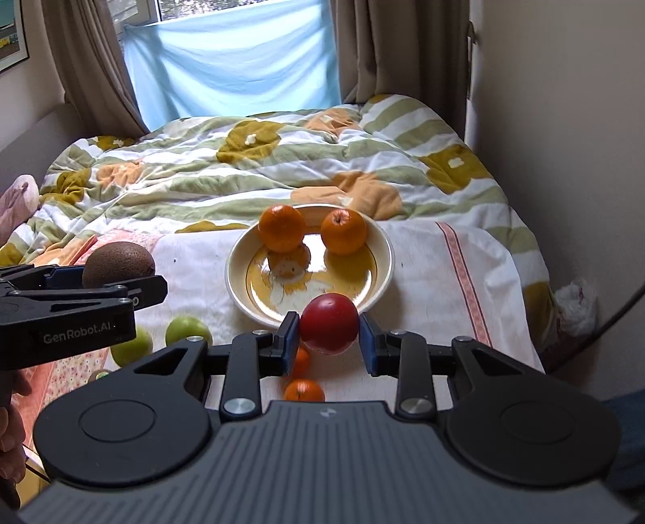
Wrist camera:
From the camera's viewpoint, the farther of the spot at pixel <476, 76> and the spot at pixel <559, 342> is the spot at pixel <476, 76>.
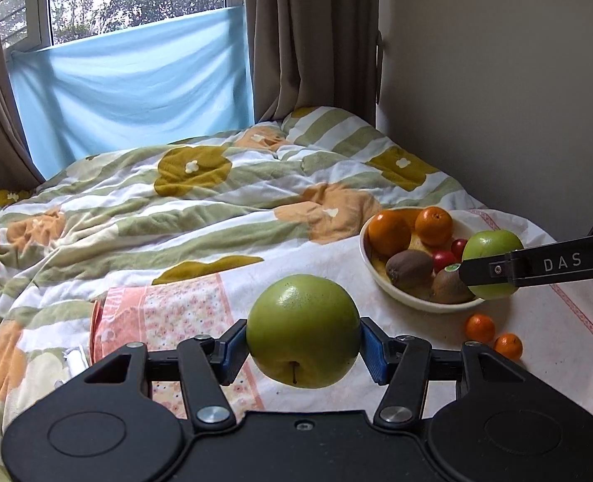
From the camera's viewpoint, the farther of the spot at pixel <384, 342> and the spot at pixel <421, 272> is the spot at pixel <421, 272>.
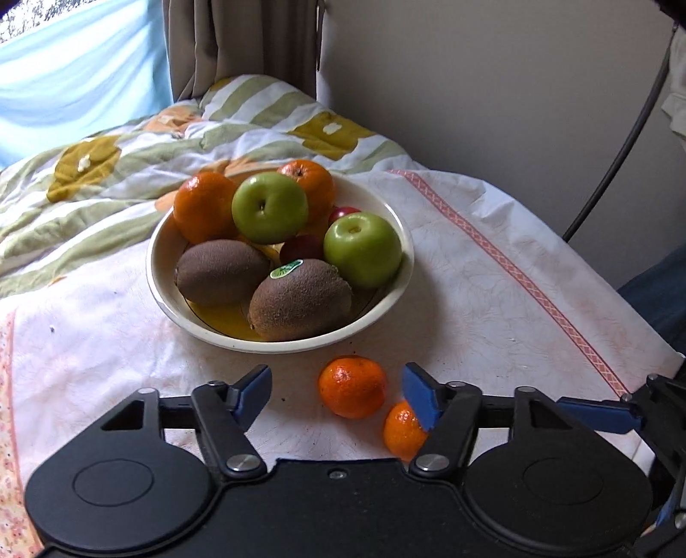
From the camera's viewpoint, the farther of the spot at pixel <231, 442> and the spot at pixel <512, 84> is the spot at pixel <512, 84>.
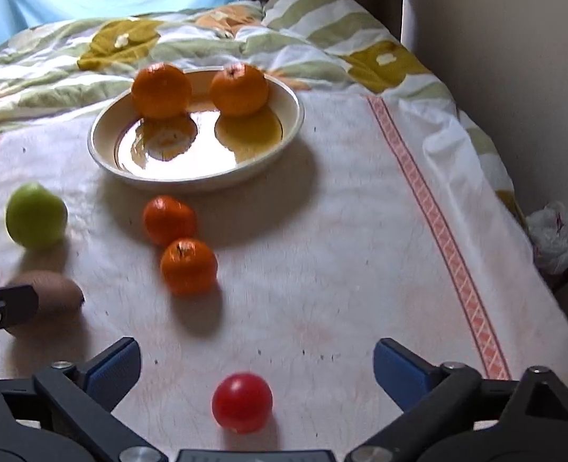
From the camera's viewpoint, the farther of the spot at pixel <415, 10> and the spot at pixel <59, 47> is the spot at pixel <415, 10>.
